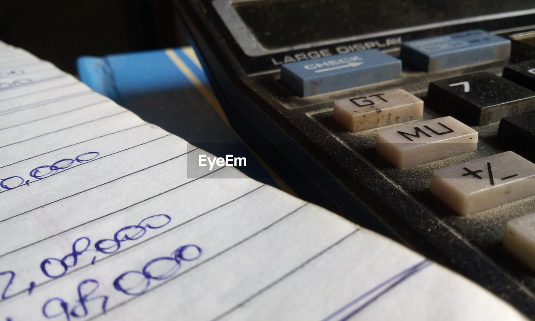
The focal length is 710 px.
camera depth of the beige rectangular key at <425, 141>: 0.10 m
